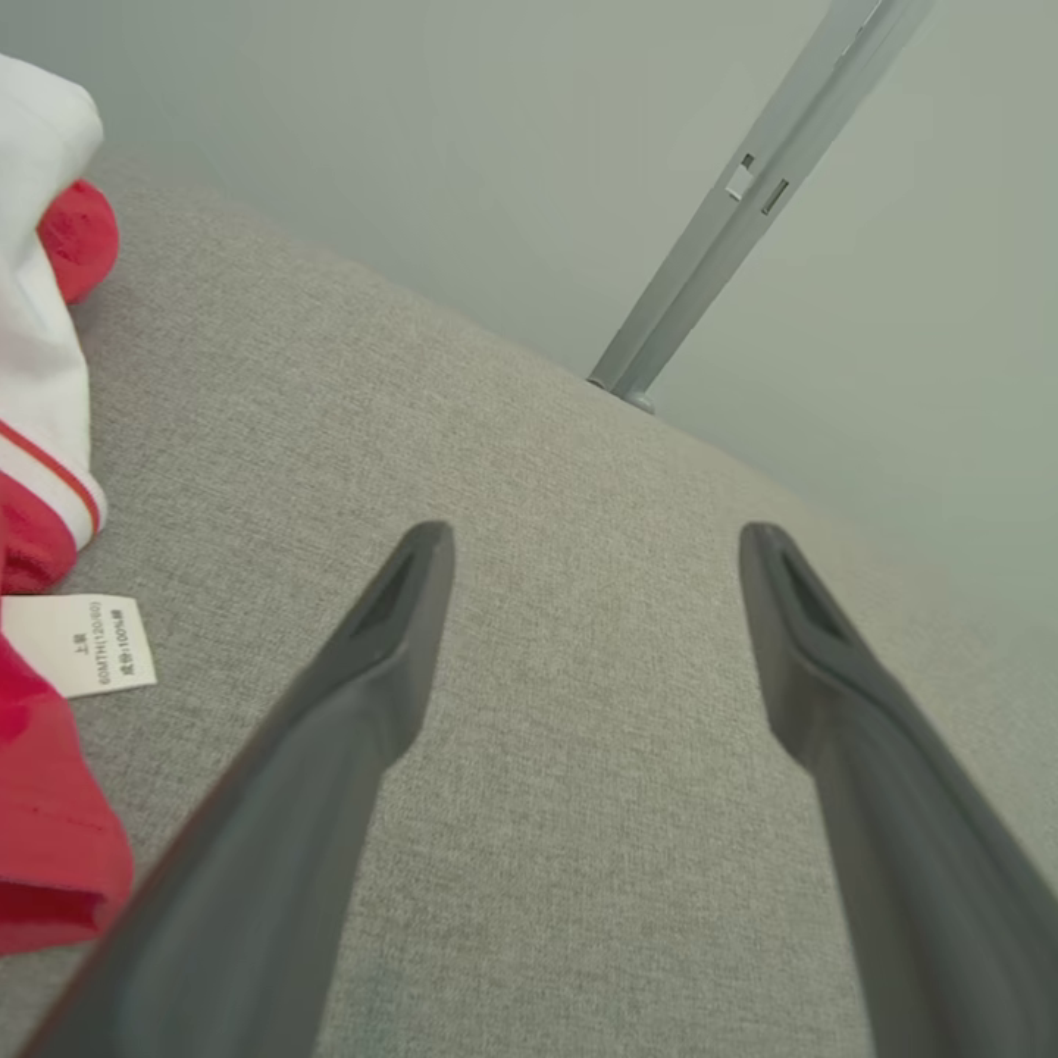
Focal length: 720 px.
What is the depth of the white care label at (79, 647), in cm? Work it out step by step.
True span ≈ 2.5 cm
Opposite edges: (78, 594), (81, 697)
Span in pixels = √((81 - 78)² + (697 - 594)²) = 103 px
Depth = focal length · true span / span in pixels = 720 · 2.5 / 103 = 17.5 cm
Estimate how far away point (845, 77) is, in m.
0.536
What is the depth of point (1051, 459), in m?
0.791
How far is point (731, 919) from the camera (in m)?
0.211
